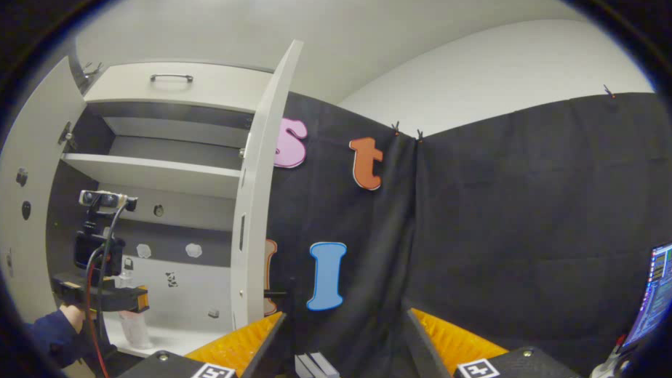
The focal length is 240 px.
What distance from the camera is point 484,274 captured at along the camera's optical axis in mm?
637

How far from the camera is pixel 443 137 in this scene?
96.7 centimetres

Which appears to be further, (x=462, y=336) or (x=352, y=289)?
(x=352, y=289)

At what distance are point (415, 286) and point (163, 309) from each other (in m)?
0.962

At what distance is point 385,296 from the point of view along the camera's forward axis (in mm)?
863

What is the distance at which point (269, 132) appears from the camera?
204 mm

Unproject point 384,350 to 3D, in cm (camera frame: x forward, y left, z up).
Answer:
(80.3, -22.3, -83.5)

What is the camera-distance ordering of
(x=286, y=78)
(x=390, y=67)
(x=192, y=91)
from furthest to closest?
(x=390, y=67)
(x=192, y=91)
(x=286, y=78)

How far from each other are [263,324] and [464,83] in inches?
55.14

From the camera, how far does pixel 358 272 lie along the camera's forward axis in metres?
0.856

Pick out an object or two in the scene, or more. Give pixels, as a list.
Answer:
- bottle [134, 330]
- lit screen [659, 285]
- dark sleeve [50, 337]

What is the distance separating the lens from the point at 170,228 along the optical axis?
1.778ft

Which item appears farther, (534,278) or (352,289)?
(352,289)

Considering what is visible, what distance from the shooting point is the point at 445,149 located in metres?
0.938

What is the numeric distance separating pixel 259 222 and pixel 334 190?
0.698 metres

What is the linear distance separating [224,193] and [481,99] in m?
1.197

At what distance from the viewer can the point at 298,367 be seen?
0.454 m

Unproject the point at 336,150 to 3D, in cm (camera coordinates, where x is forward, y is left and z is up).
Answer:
(92.2, -0.1, 17.6)
